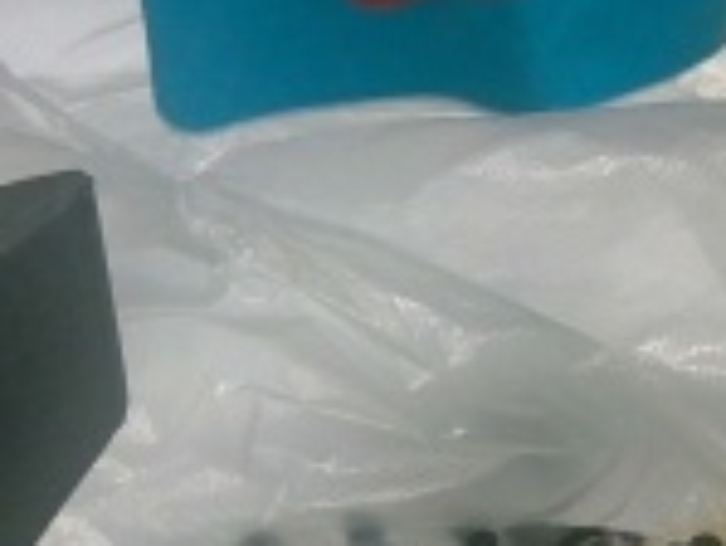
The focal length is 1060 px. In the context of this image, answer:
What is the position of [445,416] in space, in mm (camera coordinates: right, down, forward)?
(11, 19, 141)

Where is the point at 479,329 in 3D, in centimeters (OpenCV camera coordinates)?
(1.5, 0.7, 13.7)

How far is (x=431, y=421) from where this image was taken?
141 millimetres

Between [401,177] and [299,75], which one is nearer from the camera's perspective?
[401,177]

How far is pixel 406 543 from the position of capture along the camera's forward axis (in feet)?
0.472

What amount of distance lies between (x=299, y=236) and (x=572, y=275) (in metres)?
0.040

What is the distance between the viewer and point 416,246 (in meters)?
0.143

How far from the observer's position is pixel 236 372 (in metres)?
0.140

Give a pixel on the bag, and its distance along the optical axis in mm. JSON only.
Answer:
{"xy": [509, 450], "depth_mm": 144}

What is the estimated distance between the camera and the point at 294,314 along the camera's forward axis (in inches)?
5.39

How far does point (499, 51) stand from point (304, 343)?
7.4 centimetres

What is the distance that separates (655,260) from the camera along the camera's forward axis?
0.505ft

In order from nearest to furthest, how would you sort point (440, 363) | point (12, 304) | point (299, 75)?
point (12, 304) → point (440, 363) → point (299, 75)

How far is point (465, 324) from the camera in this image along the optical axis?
0.446ft

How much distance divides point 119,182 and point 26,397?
64mm

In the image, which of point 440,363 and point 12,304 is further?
point 440,363

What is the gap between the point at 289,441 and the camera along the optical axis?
141 mm
